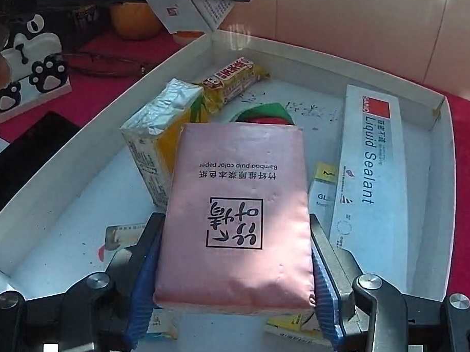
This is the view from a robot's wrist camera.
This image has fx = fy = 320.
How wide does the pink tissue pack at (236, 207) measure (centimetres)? 4.7 cm.
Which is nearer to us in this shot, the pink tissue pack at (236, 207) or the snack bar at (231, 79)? The pink tissue pack.
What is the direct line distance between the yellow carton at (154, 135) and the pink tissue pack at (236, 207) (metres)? 0.073 m.
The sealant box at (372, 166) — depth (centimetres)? 16.9 cm.
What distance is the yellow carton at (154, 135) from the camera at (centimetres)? 15.9 cm.
